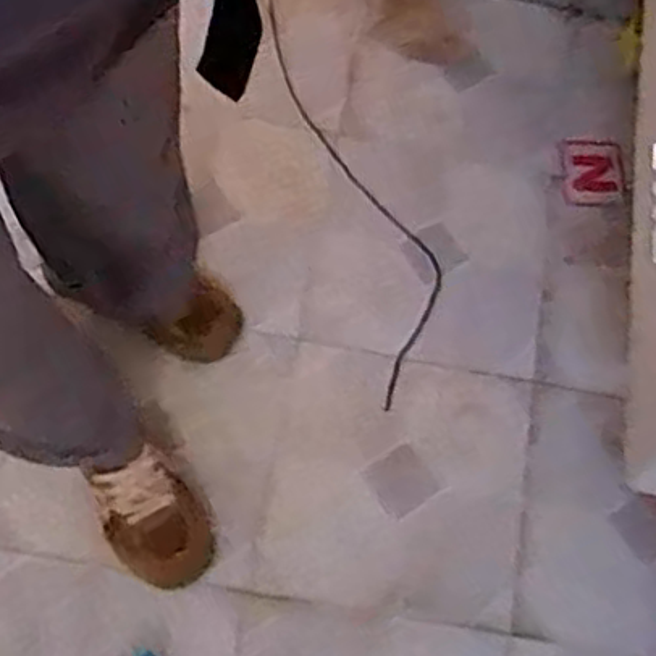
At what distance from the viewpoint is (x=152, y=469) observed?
1.097 metres

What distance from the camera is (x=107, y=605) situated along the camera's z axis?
1160mm

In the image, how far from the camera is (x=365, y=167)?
1.392 m

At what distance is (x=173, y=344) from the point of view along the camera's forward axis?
121.8 cm

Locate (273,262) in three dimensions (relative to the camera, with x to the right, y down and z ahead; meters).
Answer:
(-0.071, -0.087, 1.317)

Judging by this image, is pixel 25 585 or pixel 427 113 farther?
pixel 427 113

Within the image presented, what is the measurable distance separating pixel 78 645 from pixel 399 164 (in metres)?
0.740

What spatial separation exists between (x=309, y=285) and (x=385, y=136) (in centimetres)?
26.5

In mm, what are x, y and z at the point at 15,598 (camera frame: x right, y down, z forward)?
(-348, 301, 1161)

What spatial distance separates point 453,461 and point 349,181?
1.366ft

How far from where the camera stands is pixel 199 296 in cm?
121.3

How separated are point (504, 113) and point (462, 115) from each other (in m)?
0.062

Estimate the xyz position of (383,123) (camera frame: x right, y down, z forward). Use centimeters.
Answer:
(8.1, -29.8, 142.2)

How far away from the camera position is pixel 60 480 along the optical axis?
1190 mm

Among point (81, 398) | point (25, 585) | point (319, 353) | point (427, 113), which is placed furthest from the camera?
point (427, 113)

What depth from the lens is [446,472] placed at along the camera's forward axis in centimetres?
123.8

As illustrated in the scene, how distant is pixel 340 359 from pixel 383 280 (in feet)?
0.412

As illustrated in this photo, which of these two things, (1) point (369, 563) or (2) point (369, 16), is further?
(2) point (369, 16)

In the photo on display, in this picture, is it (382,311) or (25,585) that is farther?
(382,311)

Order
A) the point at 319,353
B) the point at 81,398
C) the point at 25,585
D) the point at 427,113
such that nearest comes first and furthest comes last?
the point at 81,398
the point at 25,585
the point at 319,353
the point at 427,113

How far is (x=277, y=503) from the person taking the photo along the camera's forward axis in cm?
121.5

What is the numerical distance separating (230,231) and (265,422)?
0.857 ft

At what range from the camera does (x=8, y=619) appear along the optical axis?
115.2 cm
